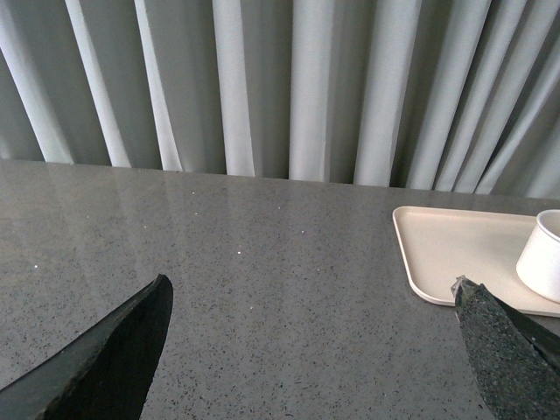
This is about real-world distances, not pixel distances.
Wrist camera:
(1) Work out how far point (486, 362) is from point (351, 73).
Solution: My estimate is 59.5 centimetres.
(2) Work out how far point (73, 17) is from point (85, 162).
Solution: My estimate is 31.0 centimetres.
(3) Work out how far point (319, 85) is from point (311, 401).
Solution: My estimate is 47.3 centimetres.
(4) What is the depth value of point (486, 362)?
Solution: Roughly 8.5 centimetres.
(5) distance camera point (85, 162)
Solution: Depth: 77.5 centimetres.
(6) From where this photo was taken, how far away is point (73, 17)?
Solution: The camera is 56.3 centimetres from point (73, 17).
